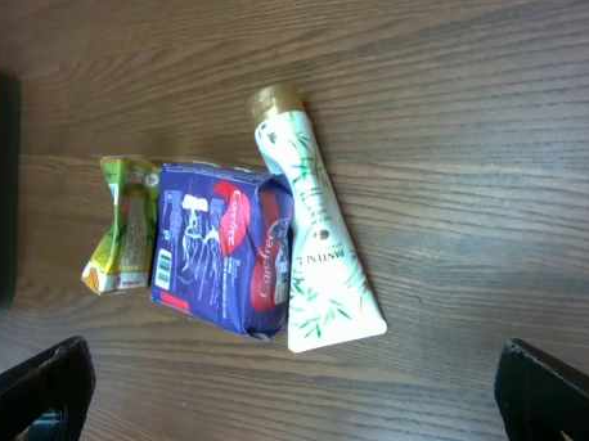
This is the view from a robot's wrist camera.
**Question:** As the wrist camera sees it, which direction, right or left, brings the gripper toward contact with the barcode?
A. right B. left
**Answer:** B

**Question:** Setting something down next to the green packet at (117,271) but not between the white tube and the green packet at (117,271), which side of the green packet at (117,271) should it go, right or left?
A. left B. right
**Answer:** A

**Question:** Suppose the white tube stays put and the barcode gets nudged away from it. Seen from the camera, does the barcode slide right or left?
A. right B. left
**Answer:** B

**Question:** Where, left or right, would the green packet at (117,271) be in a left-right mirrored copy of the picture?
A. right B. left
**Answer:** A

